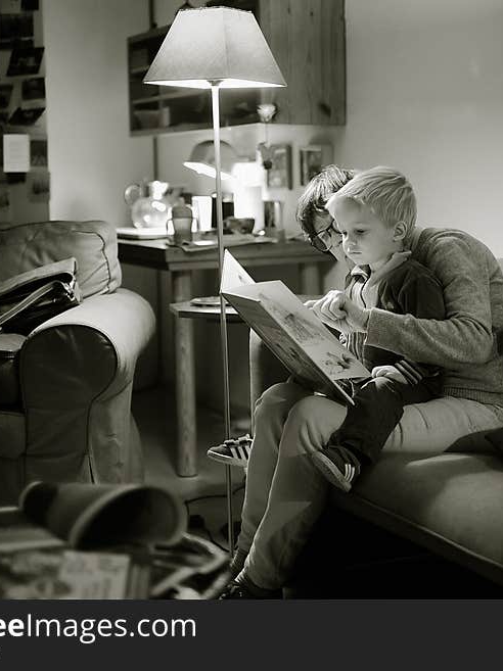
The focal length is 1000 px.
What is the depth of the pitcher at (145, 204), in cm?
409.4
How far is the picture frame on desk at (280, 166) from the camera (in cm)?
375.8
